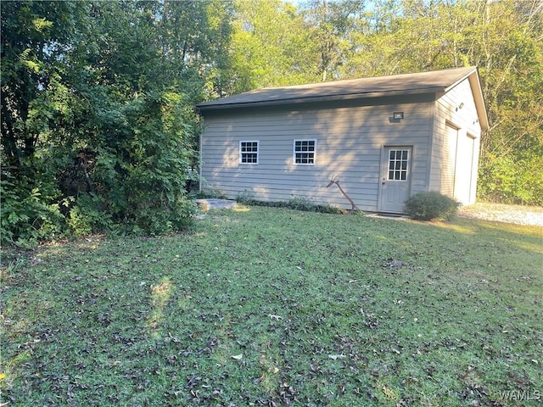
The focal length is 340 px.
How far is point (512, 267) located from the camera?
15.9ft

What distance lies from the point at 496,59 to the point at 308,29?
13.1 m

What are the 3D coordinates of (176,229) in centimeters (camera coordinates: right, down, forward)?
(-171, 46, 617)

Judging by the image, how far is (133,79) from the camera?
9.55m

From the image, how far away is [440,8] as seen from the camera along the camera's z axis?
54.7 feet

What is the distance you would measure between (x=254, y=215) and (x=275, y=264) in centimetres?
433

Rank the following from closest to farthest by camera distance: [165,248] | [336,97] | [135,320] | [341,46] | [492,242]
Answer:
1. [135,320]
2. [165,248]
3. [492,242]
4. [336,97]
5. [341,46]

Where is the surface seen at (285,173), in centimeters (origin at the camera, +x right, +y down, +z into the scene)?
(46, -100, 1138)

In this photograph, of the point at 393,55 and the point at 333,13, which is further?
the point at 333,13

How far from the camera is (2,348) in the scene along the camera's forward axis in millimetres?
2350

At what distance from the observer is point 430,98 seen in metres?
8.95

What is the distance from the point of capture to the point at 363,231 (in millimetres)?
6977

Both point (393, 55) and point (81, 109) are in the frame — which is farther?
point (393, 55)

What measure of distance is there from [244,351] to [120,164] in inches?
169

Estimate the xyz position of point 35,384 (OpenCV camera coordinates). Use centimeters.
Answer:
(-139, 106, 202)

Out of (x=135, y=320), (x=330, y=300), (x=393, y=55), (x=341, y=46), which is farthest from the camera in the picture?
(x=341, y=46)

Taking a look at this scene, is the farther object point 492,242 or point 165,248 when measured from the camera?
point 492,242

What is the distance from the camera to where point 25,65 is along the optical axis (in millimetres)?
4363

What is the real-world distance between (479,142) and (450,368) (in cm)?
1567

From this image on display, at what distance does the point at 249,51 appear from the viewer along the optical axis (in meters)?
20.2

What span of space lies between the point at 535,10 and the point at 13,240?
20.5 m

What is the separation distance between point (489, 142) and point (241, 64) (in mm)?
13267

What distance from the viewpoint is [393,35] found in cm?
1878
